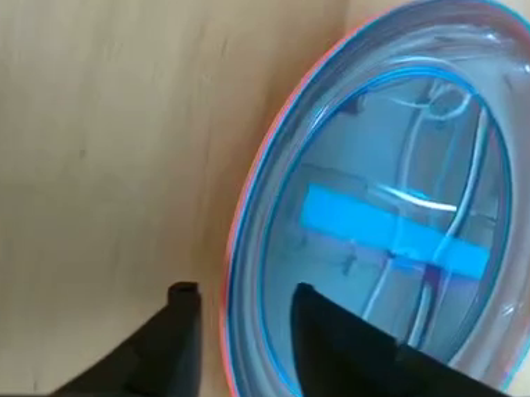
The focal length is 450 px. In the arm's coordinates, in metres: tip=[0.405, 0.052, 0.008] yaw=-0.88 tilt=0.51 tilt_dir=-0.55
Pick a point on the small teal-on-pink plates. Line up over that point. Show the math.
Small teal-on-pink plates: at (407, 236)
Going straight down, the gripper lands at: (229, 286)
Gap right in the picture ≈ 0.070 m
Gap up in the picture ≈ 0.006 m
Picture right, in the arm's axes = (cos(yaw), sin(yaw)) = (cos(-0.88), sin(-0.88)) = (0.637, -0.771)
Picture up, in the arm's axes = (-sin(yaw), cos(yaw)) = (0.771, 0.637)
Move = gap right × picture right + gap up × picture up = 0.070 × (0.637, -0.771) + 0.006 × (0.771, 0.637) = (0.049, -0.050) m
Target = tip + move = (0.405, 0.052) + (0.049, -0.050) = (0.454, 0.002) m
Distance to move = √(0.049² + (-0.050)²) = 0.070 m
Lined up before the move (within 0.02 m)? 0.070 ≥ 0.02, so no
